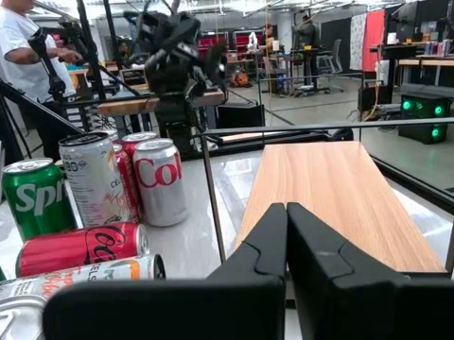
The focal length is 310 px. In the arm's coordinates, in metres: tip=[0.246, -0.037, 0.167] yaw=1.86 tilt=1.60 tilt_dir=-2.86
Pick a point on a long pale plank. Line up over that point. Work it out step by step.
Long pale plank: pixel (338, 202)
Going straight down, the gripper lands: below the picture
Gap right in the picture ~ 0.083 m
Gap up in the picture ~ 0.251 m
Picture right, in the arm's axes = (cos(yaw), sin(yaw)) = (cos(1.86), sin(1.86)) = (-0.285, 0.958)
Picture up, in the arm's axes = (-sin(yaw), cos(yaw)) = (-0.958, -0.285)
Move = gap right * picture right + gap up * picture up = 0.083 * (-0.285, 0.958) + 0.251 * (-0.958, -0.285) = (-0.264, 0.008) m
New position = tip + move = (0.246, -0.037) + (-0.264, 0.008) = (-0.018, -0.029) m
Length of the move = sqrt((-0.264)**2 + 0.008**2) = 0.264 m
Lined up before moving (within 0.02 m)? 0.264 >= 0.02, so no
